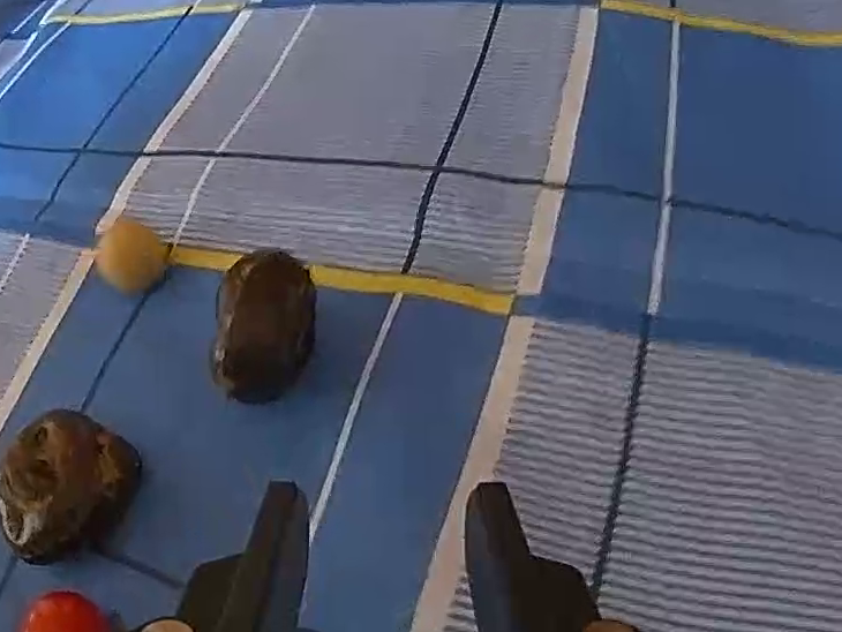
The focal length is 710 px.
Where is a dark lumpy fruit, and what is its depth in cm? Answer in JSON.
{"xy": [269, 296], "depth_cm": 18.8}
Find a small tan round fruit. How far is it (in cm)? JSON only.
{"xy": [127, 255], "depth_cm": 24.5}
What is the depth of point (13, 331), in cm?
25.2
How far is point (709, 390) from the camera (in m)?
0.180
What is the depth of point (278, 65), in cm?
30.3
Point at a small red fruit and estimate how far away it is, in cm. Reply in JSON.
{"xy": [64, 630], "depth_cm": 16.2}
